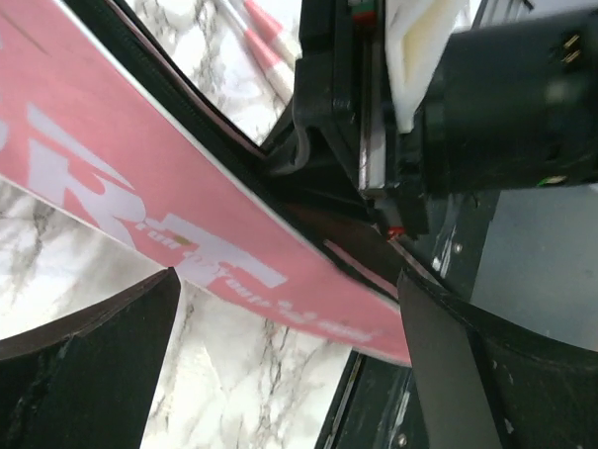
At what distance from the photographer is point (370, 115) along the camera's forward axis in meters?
0.105

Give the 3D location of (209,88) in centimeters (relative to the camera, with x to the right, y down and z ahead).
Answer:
(-8.6, -13.0, 37.3)

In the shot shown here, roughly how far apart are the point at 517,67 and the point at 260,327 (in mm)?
305

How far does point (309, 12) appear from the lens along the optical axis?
0.375 ft

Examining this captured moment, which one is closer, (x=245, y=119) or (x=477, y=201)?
(x=245, y=119)

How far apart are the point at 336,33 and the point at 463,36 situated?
0.142ft

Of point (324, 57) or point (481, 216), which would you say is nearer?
point (324, 57)

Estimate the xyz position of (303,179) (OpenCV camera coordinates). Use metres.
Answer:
(0.002, -0.020, 0.176)

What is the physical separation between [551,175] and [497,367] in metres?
0.077

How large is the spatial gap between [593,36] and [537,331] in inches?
21.71

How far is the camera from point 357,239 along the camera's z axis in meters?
0.234

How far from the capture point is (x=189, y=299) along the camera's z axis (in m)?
0.335

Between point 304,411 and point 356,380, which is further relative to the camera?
point 356,380

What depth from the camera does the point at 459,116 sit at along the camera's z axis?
116 mm

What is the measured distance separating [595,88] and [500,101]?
0.93 inches

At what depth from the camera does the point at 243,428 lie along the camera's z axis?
1.115 feet

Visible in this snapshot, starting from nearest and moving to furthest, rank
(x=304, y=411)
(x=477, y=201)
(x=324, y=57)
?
1. (x=324, y=57)
2. (x=304, y=411)
3. (x=477, y=201)

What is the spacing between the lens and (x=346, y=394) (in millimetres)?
395

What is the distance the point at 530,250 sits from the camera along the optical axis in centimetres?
56.8

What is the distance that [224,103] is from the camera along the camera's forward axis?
14.90 inches

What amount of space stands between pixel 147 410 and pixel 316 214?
12.0 cm

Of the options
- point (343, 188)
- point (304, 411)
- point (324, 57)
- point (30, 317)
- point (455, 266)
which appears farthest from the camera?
point (455, 266)

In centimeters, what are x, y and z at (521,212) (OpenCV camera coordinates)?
(33.3, -1.8, 57.2)
